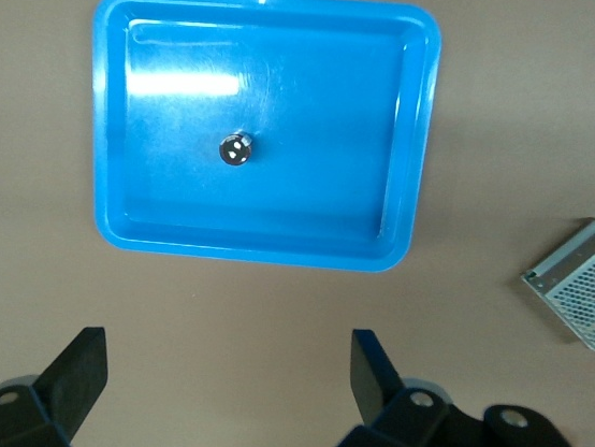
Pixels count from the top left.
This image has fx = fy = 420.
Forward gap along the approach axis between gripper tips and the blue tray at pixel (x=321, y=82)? approx. 11.0 in
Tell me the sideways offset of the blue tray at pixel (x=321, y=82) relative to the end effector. 3.1 in right
